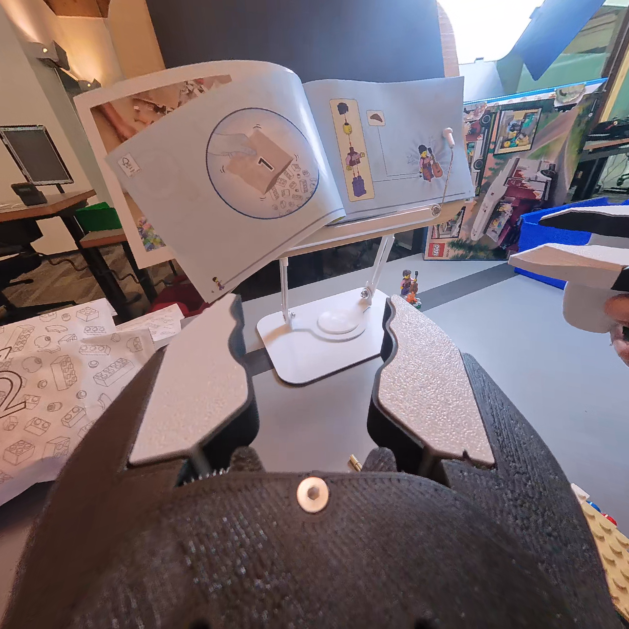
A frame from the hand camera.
What is the distance between the camera and the tan baseplate located at x=609, y=545? -> 157mm
Not the pixel distance, the real one: how far is the guitar located at x=414, y=288 from the tan baseplate located at x=609, y=545? -> 349mm
is the guitar located at x=414, y=288 nearer to camera compared to the open instruction booklet located at x=272, y=153
Return a boolean. -> false
Looking at this photo, what's the depth of the spot at pixel x=323, y=168? -> 219mm
Kindly provide the distance between the open instruction booklet located at x=272, y=153 and the spot at pixel x=609, y=469. -> 360mm
Please tell me the depth of the spot at pixel x=154, y=379 as seen from the camera. -> 79mm
Can you tell how far the spot at pixel x=217, y=433 is from the camera? -> 64mm
Depth estimate for the spot at pixel x=609, y=469, please. -> 207mm
